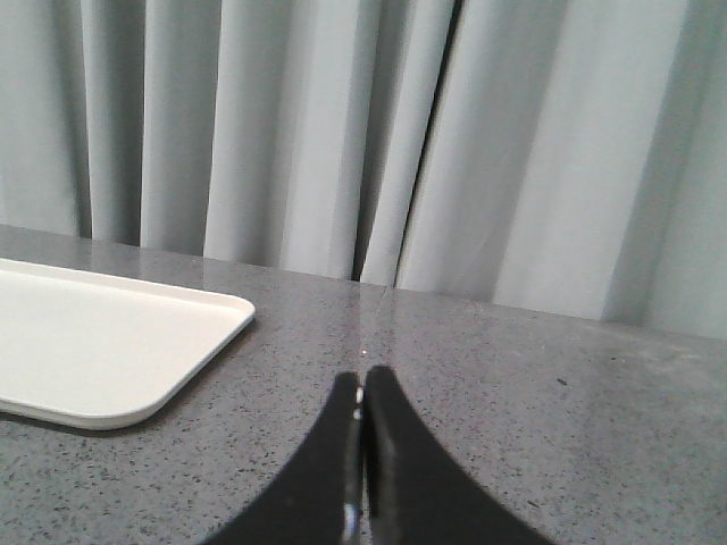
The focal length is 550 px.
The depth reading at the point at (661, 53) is 54.1 cm.
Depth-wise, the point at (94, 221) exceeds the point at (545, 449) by 37.0 cm.
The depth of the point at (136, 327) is 46.0 cm.
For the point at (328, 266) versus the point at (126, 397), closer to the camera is the point at (126, 397).
